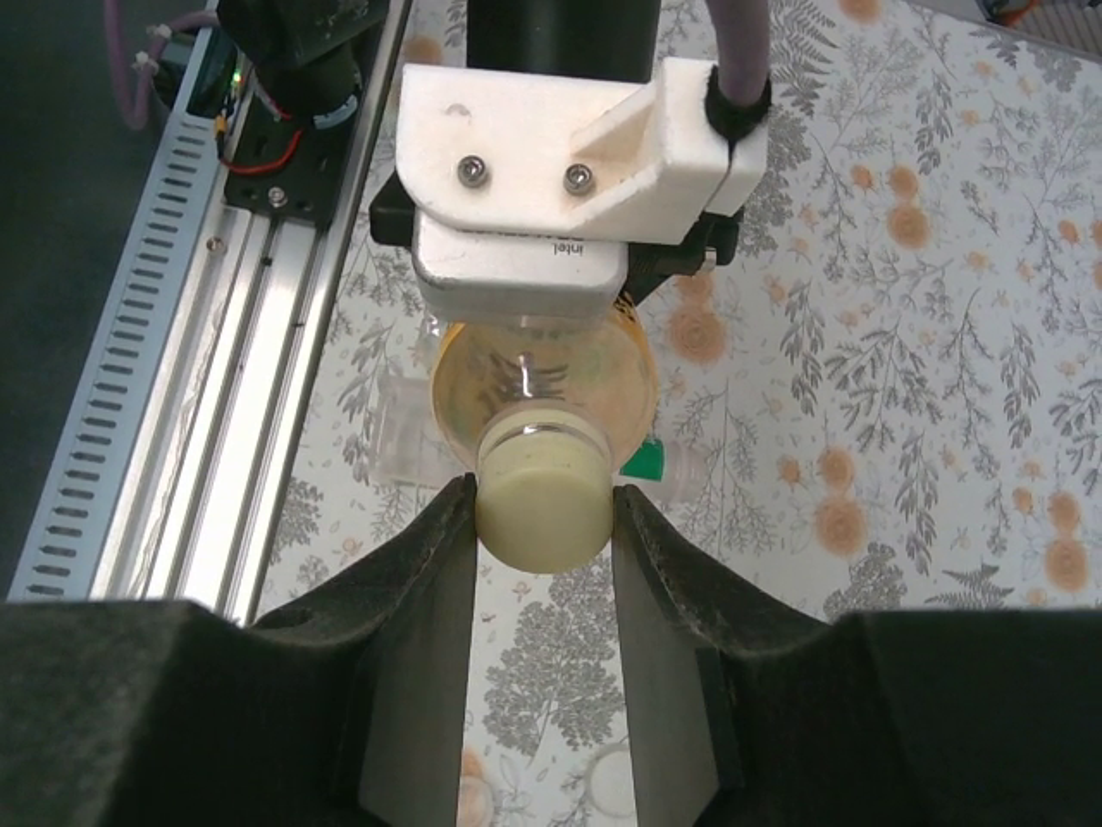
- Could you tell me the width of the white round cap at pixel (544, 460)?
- approx. 2.8 centimeters
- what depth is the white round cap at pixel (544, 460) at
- approx. 13.6 centimeters
